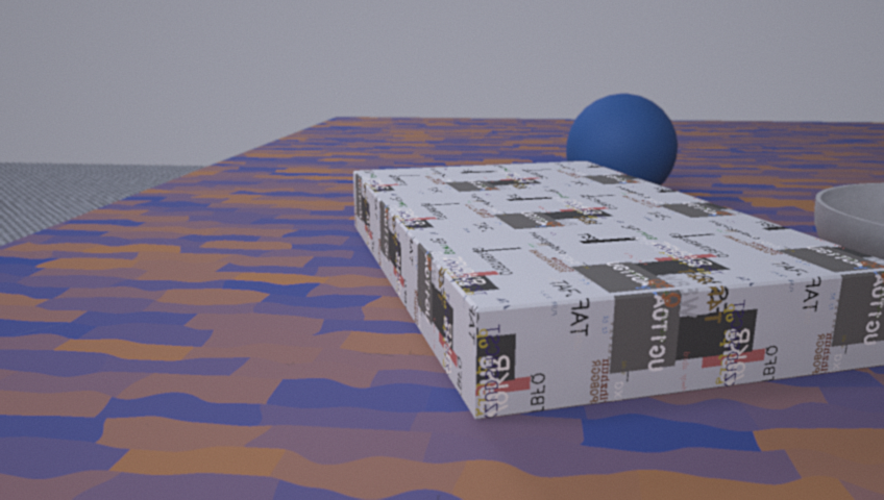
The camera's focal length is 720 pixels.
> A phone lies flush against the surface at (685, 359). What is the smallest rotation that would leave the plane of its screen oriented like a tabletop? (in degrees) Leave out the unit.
90
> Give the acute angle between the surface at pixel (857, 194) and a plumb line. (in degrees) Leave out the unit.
3
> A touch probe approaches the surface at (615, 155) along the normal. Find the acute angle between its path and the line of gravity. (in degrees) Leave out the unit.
90
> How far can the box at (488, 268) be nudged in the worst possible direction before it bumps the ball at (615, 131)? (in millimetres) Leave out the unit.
10
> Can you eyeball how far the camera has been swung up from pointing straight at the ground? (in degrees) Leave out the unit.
74
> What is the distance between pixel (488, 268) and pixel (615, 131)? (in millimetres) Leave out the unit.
230
